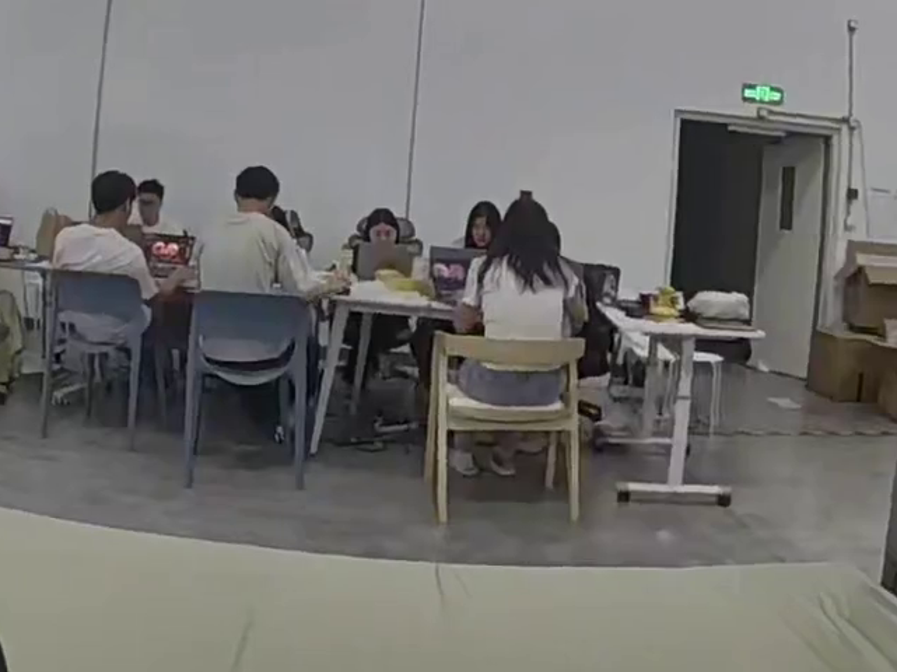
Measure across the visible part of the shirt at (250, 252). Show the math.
Real span ≈ 44.1 cm
Edges: (199, 250), (304, 256)
Span in the image = √((304 - 199)² + (256 - 250)²) = 105 px
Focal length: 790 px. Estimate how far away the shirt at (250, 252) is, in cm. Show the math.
Distance = focal length × real span / span in the image = 790 × 44.1 / 105 = 331.8 cm
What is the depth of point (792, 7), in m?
6.217
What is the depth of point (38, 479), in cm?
276.2
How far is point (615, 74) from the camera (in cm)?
615.5
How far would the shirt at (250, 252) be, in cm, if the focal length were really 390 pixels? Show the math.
Distance = focal length × real span / span in the image = 390 × 44.1 / 105 = 163.8 cm
